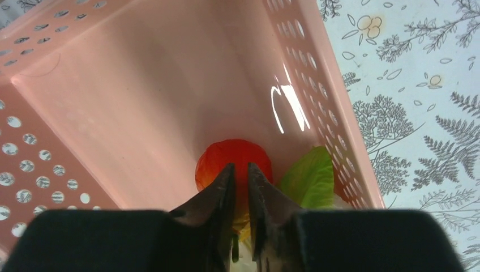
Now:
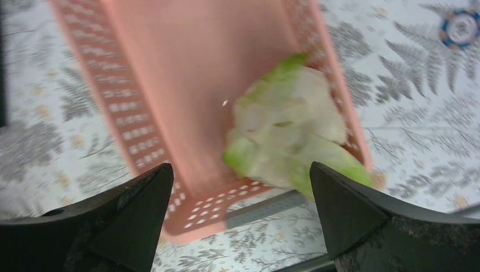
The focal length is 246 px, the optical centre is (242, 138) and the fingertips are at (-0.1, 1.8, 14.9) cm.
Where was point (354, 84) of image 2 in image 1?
[386, 170]
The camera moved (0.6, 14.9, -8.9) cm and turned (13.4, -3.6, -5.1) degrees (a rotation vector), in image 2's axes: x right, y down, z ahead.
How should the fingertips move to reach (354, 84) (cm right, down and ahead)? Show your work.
In image 1: (386, 170)
Lens distortion: small
Without the rotation = (386, 170) rotated by (-13.4, 3.6, 5.1) degrees = (412, 250)
Shift in y = 250 − 84 = 166 px
Pixels from centre = 250 − 138 = 112 px
Depth = (focal length × move down − pixels from centre × move ahead) / shift = (246 × 14.9 − 112 × (-8.9)) / 166 = (3665.4 − (-996.8)) / 166 = 4662.2 / 166 = 28.1 cm
Right of the camera = (x − centre x) × depth / focal length = (354 − 242) × 28.1 / 246 = 12.8 cm
Down from the camera = (y − centre y) × depth / focal length = (84 − 138) × 28.1 / 246 = -6.2 cm
From the fingertips = (right, down, depth) − fingertips = (12.8, -6.2, 28.1) − (-0.1, 1.8, 14.9) = (12.9, -8.0, 13.2) cm
Is that point where the fingertips would close? no
